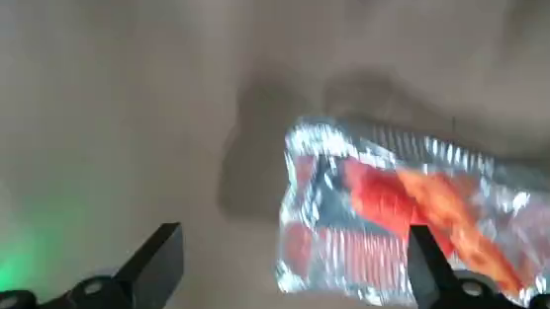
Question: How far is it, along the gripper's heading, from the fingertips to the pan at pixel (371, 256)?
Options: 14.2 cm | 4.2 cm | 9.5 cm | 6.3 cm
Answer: 14.2 cm

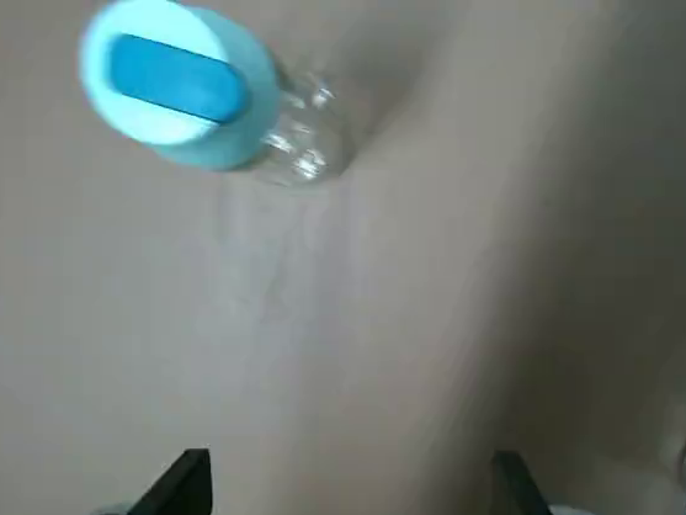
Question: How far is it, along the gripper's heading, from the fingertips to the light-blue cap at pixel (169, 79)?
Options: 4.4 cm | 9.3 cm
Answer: 4.4 cm

